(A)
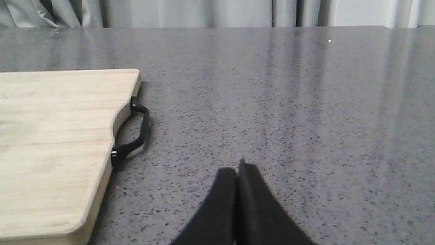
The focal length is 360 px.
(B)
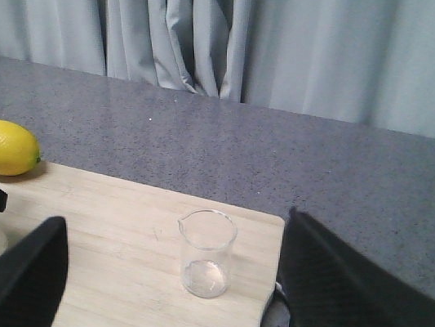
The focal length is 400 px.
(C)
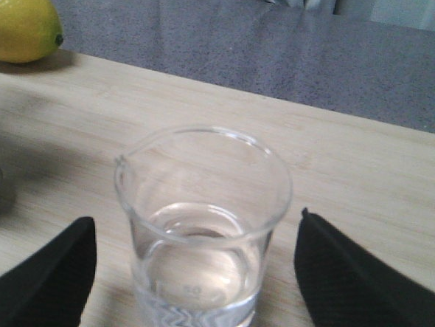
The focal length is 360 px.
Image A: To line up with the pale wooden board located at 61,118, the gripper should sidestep left.
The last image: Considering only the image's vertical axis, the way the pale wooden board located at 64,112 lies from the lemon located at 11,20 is down.
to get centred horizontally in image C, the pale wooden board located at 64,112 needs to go right.
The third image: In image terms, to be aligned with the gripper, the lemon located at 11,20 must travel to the right.
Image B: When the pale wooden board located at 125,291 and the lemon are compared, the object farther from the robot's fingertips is the lemon.
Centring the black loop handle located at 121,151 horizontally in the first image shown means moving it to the right.
